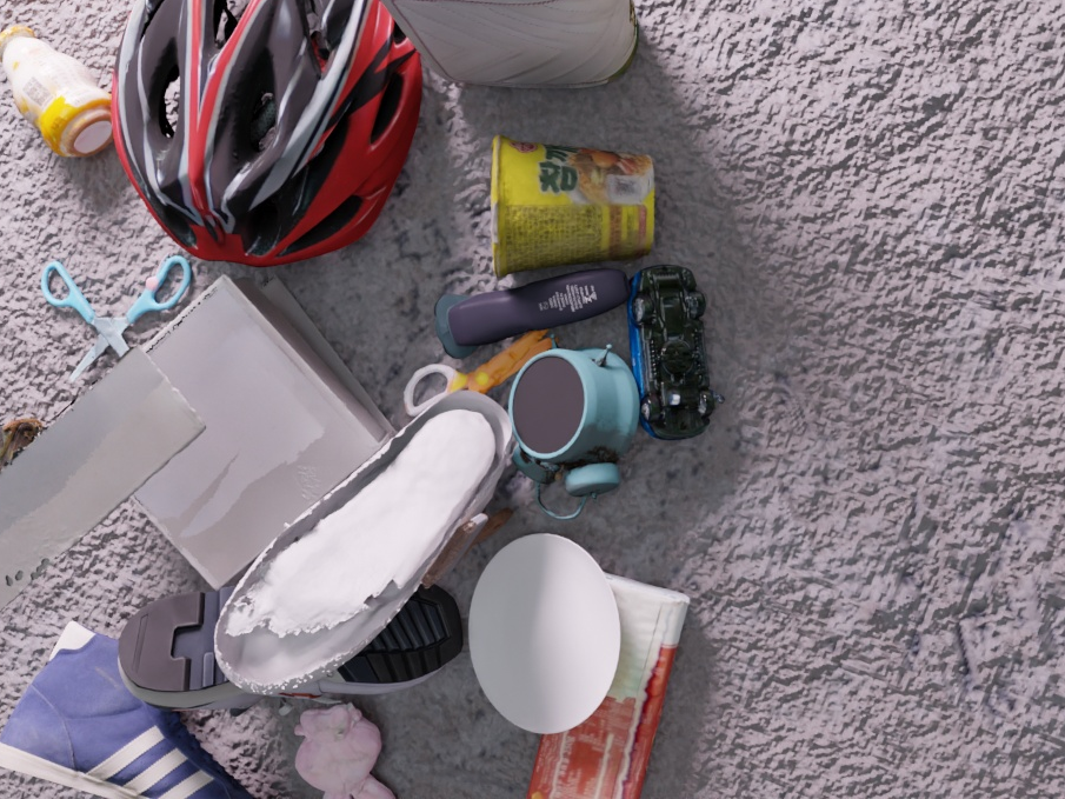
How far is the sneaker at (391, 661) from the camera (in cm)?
76.7
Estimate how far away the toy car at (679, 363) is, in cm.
74.2
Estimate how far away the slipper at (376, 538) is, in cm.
71.5
